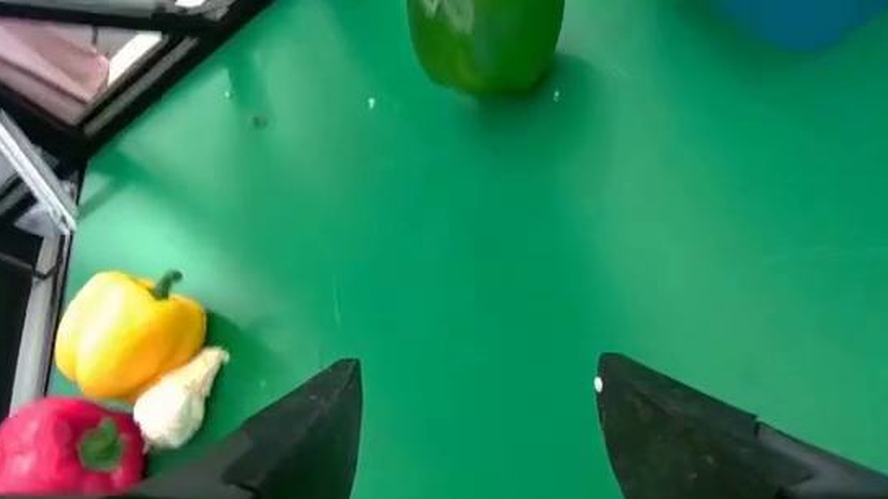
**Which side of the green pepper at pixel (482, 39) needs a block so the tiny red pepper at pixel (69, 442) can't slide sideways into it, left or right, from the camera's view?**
left

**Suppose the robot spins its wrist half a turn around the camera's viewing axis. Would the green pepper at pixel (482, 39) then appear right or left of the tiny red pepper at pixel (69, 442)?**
left

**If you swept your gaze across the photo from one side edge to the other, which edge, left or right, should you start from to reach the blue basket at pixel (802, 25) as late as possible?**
left

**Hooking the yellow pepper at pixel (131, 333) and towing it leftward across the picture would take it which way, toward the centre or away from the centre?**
away from the centre

